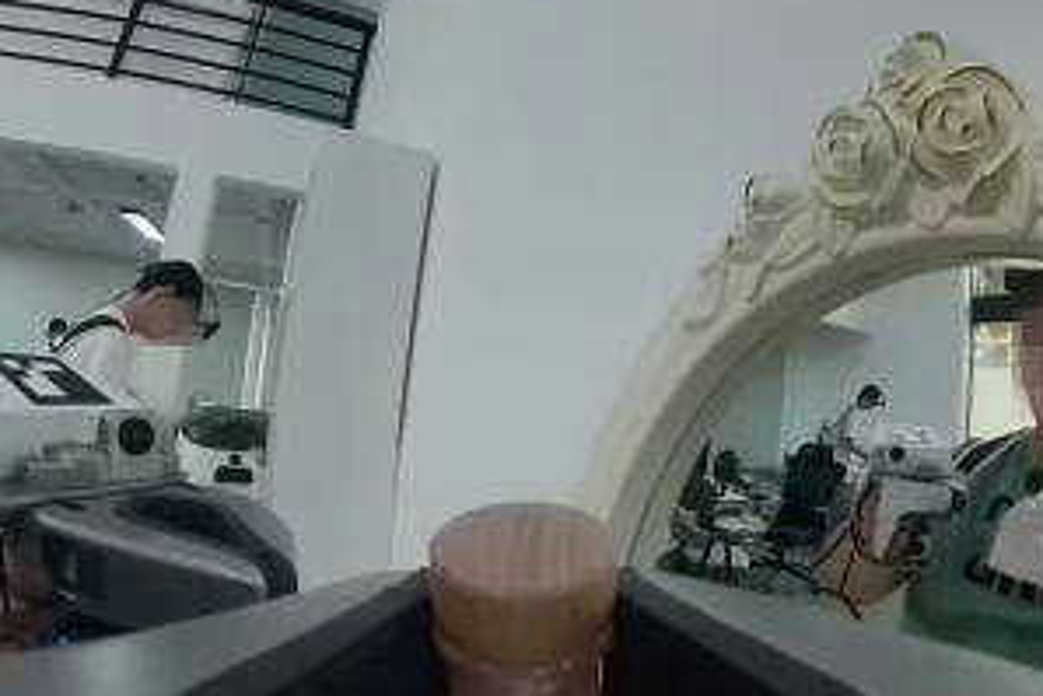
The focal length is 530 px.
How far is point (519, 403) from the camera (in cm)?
55.8
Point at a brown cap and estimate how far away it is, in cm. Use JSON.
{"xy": [523, 582], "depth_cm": 9.3}
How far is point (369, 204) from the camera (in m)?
0.983
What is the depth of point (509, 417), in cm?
57.3
